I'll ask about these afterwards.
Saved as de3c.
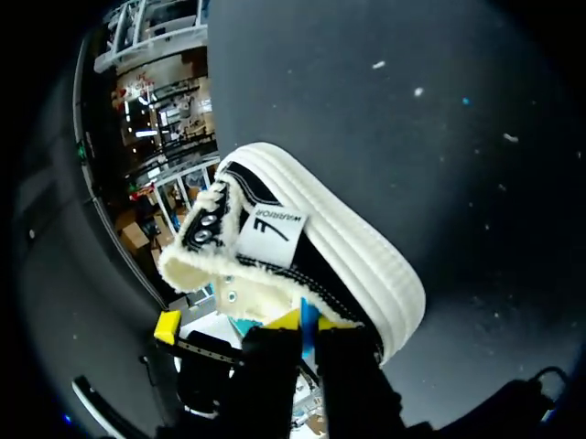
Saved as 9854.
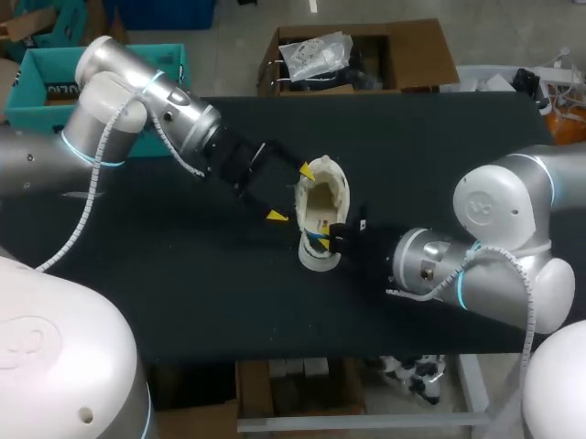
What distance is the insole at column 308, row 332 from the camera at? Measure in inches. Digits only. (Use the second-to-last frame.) 3.3
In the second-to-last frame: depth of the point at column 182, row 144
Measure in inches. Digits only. 81.6
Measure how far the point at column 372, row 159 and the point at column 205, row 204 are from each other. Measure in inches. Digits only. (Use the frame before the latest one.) 4.9
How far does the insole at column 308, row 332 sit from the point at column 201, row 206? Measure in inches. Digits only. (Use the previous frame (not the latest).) 4.7
